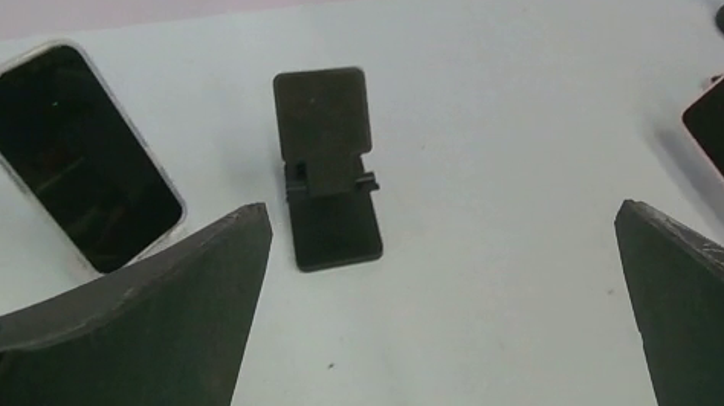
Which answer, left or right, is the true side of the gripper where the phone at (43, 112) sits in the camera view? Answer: Left.
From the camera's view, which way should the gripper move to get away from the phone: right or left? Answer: Right.
